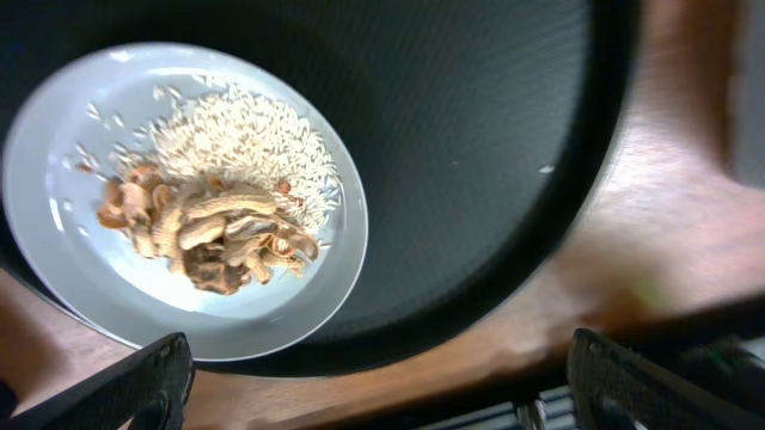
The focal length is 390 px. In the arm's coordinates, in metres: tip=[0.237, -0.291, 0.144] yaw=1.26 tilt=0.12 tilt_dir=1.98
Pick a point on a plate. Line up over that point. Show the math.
Plate: at (60, 263)
Where the gripper would land: (360, 194)
Gap right in the image ≈ -0.171 m
Gap up in the image ≈ -0.040 m
Image right, in the arm's axes = (cos(yaw), sin(yaw)) = (cos(1.26), sin(1.26)) = (0.306, 0.952)
Image up, in the arm's axes = (-sin(yaw), cos(yaw)) = (-0.952, 0.306)
Move = gap right * image right + gap up * image up = -0.171 * (0.306, 0.952) + (-0.040) * (-0.952, 0.306) = (-0.014, -0.175) m
Target = tip + move = (0.237, -0.291) + (-0.014, -0.175) = (0.223, -0.466) m
Length of the move = sqrt((-0.014)^2 + (-0.175)^2) = 0.176 m
Lined up already (within 0.02 m)? 0.176 >= 0.02, so no
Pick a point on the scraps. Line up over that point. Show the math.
Scraps: at (204, 233)
Where the gripper would land: (360, 194)
Gap right in the image ≈ -0.083 m
Gap up in the image ≈ -0.018 m
Image right, in the arm's axes = (cos(yaw), sin(yaw)) = (cos(1.26), sin(1.26)) = (0.306, 0.952)
Image up, in the arm's axes = (-sin(yaw), cos(yaw)) = (-0.952, 0.306)
Move = gap right * image right + gap up * image up = -0.083 * (0.306, 0.952) + (-0.018) * (-0.952, 0.306) = (-0.008, -0.085) m
Target = tip + move = (0.237, -0.291) + (-0.008, -0.085) = (0.229, -0.376) m
Length of the move = sqrt((-0.008)^2 + (-0.085)^2) = 0.085 m
Lined up already (within 0.02 m)? 0.085 >= 0.02, so no
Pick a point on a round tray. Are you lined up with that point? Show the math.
Round tray: at (502, 142)
Where the gripper would land: (360, 194)
Gap right in the image ≈ 0.085 m
Gap up in the image ≈ 0.023 m
Image right, in the arm's axes = (cos(yaw), sin(yaw)) = (cos(1.26), sin(1.26)) = (0.306, 0.952)
Image up, in the arm's axes = (-sin(yaw), cos(yaw)) = (-0.952, 0.306)
Move = gap right * image right + gap up * image up = 0.085 * (0.306, 0.952) + 0.023 * (-0.952, 0.306) = (0.004, 0.088) m
Target = tip + move = (0.237, -0.291) + (0.004, 0.088) = (0.241, -0.203) m
Length of the move = sqrt(0.004^2 + 0.088^2) = 0.088 m
Lined up (within 0.02 m)? 0.088 >= 0.02, so no
